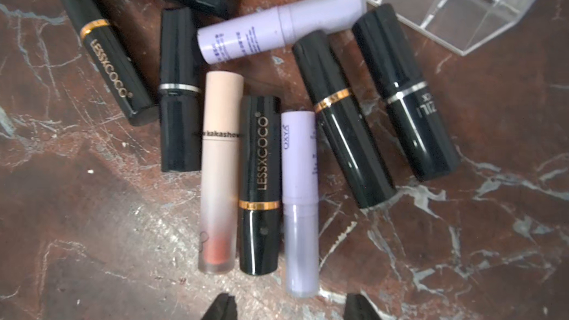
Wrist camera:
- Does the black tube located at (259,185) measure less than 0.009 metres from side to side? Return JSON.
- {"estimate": false}
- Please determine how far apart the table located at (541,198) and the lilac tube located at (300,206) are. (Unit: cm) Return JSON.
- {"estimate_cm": 11.4}
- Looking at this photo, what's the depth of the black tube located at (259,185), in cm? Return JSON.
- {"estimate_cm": 12.9}
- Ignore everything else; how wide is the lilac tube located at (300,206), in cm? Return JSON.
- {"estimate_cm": 1.7}
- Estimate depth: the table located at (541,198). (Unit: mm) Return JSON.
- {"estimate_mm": 130}
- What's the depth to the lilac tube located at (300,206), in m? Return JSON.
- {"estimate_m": 0.129}
